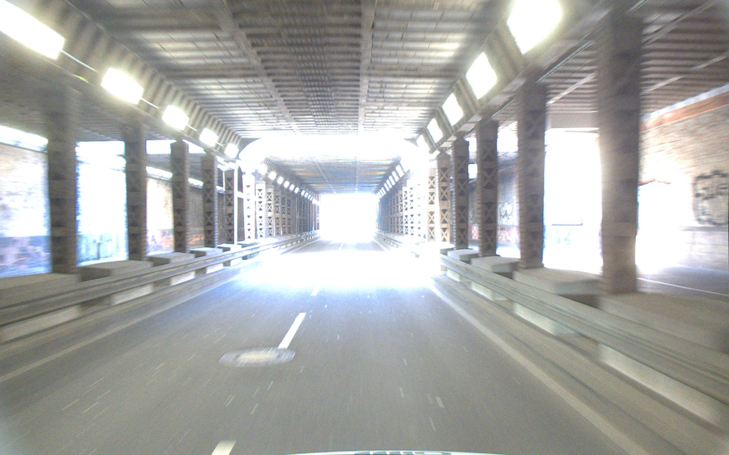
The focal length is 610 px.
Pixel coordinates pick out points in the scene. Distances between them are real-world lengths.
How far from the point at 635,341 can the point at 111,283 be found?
27.6ft

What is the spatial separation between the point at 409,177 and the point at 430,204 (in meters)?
6.99

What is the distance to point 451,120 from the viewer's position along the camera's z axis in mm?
16240

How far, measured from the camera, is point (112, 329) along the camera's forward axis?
9.58m

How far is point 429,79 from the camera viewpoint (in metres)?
14.3

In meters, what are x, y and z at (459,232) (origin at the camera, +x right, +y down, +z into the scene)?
(2.48, 0.22, 17.10)

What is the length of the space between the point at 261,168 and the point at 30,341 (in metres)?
21.9

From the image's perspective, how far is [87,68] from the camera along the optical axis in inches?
409

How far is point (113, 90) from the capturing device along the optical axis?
11.5m

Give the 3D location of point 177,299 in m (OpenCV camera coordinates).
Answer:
(-4.09, 1.53, 13.03)

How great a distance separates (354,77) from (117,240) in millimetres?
17824

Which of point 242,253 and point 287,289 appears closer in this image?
point 287,289

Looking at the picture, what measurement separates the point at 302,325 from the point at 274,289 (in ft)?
19.8

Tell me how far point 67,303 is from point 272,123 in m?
12.3

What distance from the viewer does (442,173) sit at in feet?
67.4

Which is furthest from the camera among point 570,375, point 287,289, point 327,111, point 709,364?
point 327,111

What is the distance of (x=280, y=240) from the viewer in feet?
118

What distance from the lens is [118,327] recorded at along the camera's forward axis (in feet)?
31.9

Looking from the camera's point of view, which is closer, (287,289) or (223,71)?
(223,71)

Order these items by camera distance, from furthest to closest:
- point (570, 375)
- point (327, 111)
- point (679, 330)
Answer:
point (327, 111) > point (570, 375) > point (679, 330)

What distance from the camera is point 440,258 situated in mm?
18162

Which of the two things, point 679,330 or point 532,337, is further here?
point 532,337

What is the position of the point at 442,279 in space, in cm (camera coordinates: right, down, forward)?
(182, 134, 1540)
